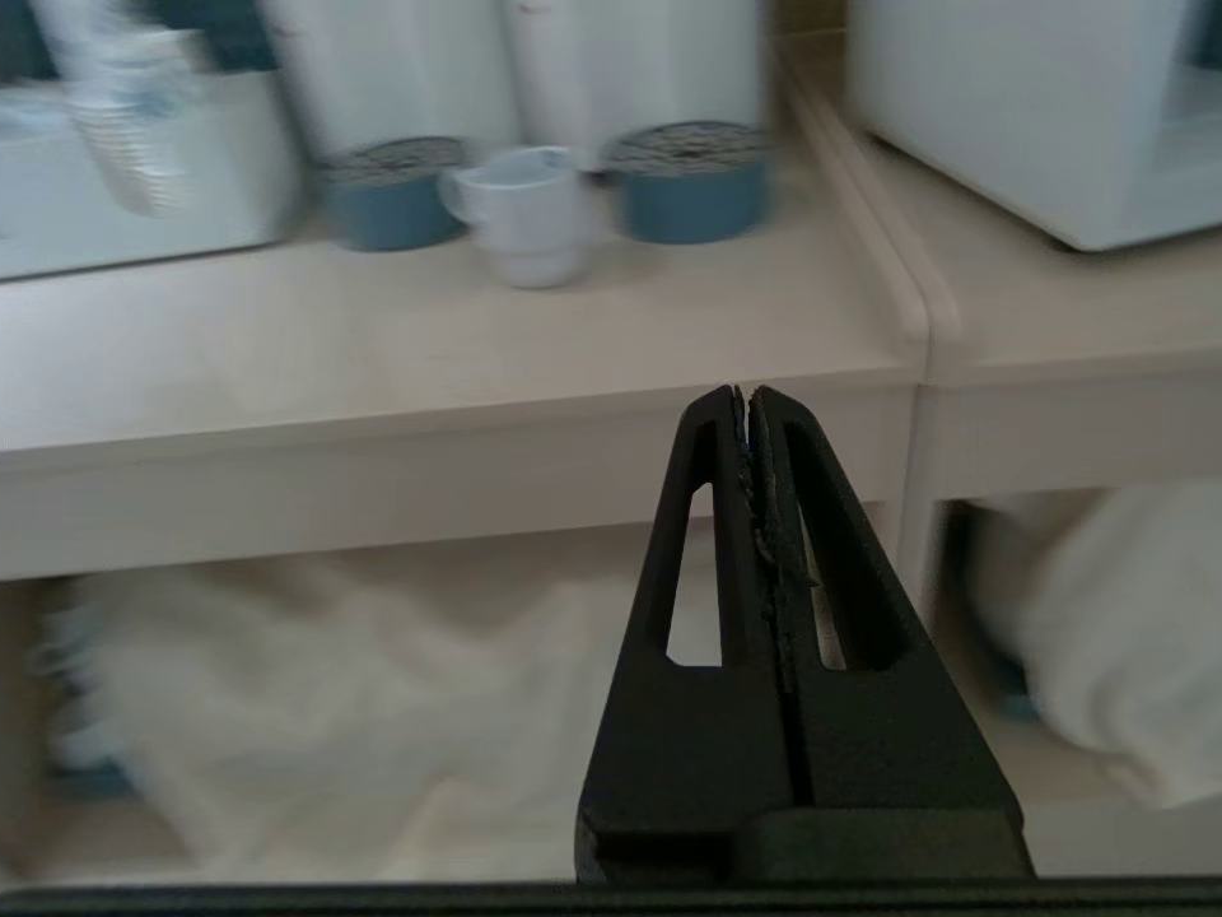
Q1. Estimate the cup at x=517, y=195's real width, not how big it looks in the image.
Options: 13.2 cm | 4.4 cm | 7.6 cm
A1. 7.6 cm

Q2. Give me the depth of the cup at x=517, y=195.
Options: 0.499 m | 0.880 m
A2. 0.499 m

